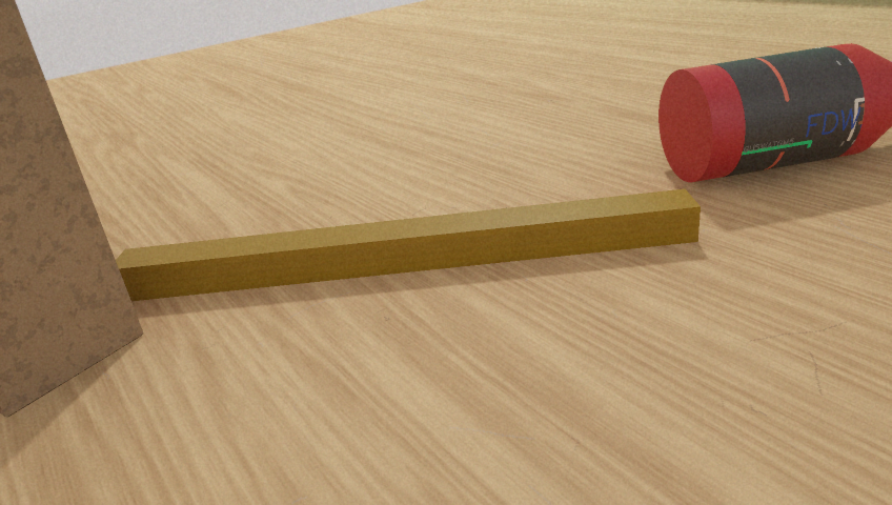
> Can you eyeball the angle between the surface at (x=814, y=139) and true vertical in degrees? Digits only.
14
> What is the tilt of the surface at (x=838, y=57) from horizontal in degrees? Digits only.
21
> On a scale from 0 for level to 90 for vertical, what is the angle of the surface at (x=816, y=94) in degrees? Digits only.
59
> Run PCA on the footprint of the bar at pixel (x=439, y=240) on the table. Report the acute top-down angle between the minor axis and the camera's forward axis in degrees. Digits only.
1
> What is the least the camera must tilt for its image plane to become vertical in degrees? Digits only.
28
